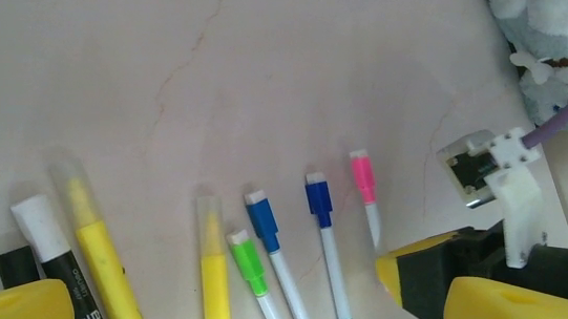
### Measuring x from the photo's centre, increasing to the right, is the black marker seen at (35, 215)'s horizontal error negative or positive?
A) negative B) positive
A

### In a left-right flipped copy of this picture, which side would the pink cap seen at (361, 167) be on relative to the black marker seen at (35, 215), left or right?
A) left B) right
A

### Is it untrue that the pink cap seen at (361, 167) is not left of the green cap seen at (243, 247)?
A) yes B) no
B

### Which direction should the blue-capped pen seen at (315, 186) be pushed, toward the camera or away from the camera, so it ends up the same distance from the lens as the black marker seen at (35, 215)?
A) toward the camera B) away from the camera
A

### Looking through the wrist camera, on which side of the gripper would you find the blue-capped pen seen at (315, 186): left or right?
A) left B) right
B

